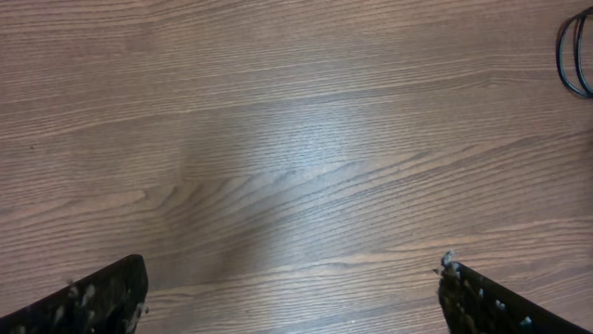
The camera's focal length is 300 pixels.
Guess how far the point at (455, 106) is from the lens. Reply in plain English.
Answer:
The depth is 16.5 in.
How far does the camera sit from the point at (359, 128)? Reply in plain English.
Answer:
I'd say 15.8 in.
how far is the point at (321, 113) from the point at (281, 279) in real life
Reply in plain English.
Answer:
About 8.6 in, straight-line.
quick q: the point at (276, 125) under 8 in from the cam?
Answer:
nope
